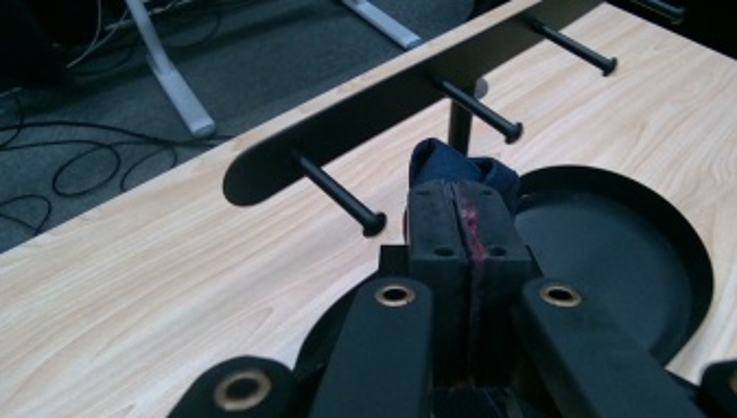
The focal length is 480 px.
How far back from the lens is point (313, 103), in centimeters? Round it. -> Roughly 47 centimeters from the viewpoint.
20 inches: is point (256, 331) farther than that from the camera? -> no
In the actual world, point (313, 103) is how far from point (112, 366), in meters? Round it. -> Approximately 0.28 meters.
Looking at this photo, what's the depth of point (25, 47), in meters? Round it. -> That's 1.32 meters.
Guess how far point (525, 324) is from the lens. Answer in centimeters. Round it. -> Roughly 7 centimeters from the viewpoint.
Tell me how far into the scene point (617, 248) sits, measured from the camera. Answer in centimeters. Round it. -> Roughly 34 centimeters.
